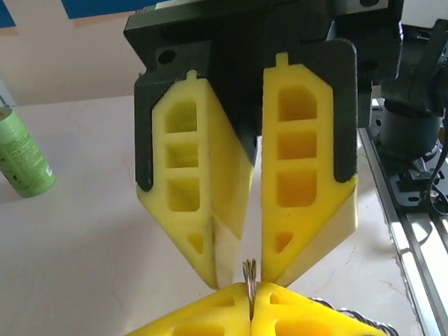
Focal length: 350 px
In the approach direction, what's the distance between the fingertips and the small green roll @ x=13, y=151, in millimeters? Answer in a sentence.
Along where the gripper points, the separation between its tips and the small green roll @ x=13, y=151 is 309 mm.
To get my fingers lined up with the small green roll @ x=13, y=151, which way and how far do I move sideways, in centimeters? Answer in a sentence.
The lateral move that lines the hand up with the small green roll @ x=13, y=151 is 28.2 cm to the left.
